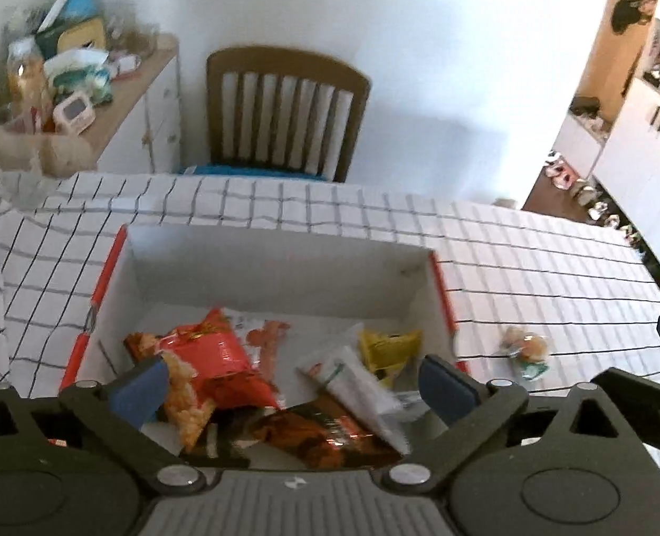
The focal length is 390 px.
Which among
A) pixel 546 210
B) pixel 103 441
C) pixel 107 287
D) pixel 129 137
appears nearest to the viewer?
pixel 103 441

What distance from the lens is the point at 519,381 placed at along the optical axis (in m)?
0.376

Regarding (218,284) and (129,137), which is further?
(129,137)

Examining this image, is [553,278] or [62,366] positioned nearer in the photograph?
[62,366]

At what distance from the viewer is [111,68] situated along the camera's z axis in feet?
2.197

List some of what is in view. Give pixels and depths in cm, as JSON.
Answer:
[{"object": "yellow packet", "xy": [391, 347], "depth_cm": 33.3}, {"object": "dark brown-orange pack", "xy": [314, 434], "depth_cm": 25.3}, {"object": "white-and-green pouch", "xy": [351, 382], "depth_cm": 30.1}, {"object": "counter", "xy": [535, 250], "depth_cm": 53.9}, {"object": "white-and-orange wrapper", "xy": [267, 335], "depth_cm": 33.2}]

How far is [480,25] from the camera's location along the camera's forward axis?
0.895m

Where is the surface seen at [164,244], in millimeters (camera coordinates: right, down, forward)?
(-140, -20, 314)

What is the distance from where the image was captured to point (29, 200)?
1.377 ft

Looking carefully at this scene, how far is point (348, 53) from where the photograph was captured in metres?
0.952

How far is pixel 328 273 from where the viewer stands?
1.152 feet

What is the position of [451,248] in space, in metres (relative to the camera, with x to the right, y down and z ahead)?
(0.160, -0.025, 0.504)

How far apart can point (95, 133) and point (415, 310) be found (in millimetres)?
542

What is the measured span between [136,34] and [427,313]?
929 millimetres

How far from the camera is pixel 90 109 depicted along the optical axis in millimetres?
526

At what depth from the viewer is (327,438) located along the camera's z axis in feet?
0.812

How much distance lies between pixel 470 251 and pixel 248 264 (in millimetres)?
310

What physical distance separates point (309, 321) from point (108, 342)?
0.625 feet
